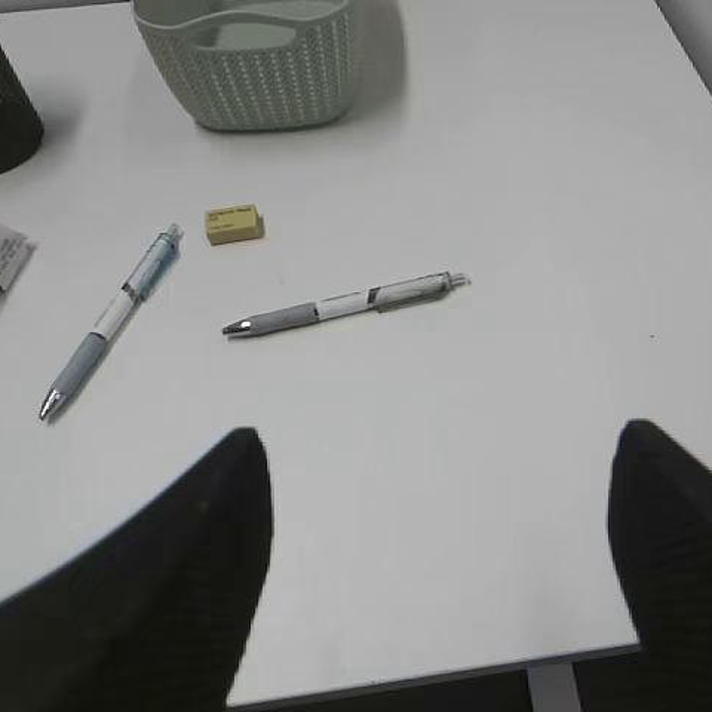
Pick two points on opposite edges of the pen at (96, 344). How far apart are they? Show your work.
Actual span ≈ 14.5 cm
Endpoints: (43, 418), (180, 228)
Span in pixels = sqrt((180 - 43)^2 + (418 - 228)^2) = 234 px
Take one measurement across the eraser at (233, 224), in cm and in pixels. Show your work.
Actual span ≈ 3.4 cm
Endpoints: (207, 229), (261, 220)
Span in pixels = sqrt((261 - 207)^2 + (229 - 220)^2) = 55 px
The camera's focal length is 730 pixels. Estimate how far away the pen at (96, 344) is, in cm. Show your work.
Depth = focal length * actual span / span in pixels = 730 * 14.5 / 234 = 45.2 cm
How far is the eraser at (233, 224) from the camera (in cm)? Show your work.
Depth = focal length * actual span / span in pixels = 730 * 3.4 / 55 = 45.1 cm
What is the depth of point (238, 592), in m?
0.103
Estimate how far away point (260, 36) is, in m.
0.477
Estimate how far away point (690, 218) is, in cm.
47.2
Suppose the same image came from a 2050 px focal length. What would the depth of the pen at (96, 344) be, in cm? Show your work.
Depth = focal length * actual span / span in pixels = 2050 * 14.5 / 234 = 127.0 cm
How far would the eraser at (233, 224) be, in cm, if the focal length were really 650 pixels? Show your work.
Depth = focal length * actual span / span in pixels = 650 * 3.4 / 55 = 40.2 cm
